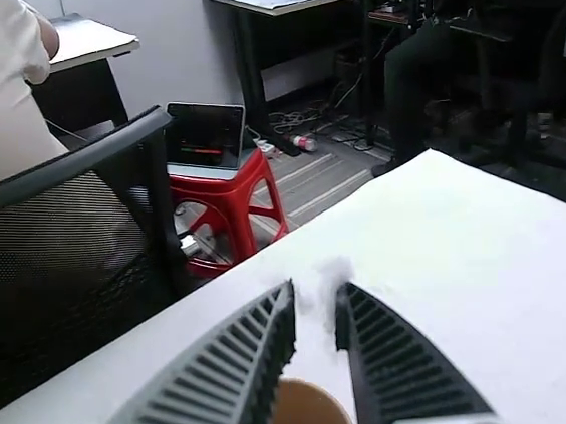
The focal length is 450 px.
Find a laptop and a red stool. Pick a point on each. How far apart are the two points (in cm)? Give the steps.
Laptop: at (206, 140), depth ≈ 136.5 cm
Red stool: at (226, 199), depth ≈ 131.5 cm
Gap in the image plane ≈ 19.3 cm
Depth gap = 136.5 - 131.5 = 5.0 cm
Straight-line distance = √(gap in the image plane² + depth gap²) = √(19.3² + 5.0²) = 19.9 cm
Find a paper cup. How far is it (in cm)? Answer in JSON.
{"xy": [308, 418], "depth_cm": 24.0}
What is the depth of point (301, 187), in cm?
205.1
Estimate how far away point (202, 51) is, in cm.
216.1
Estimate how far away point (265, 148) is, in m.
2.299
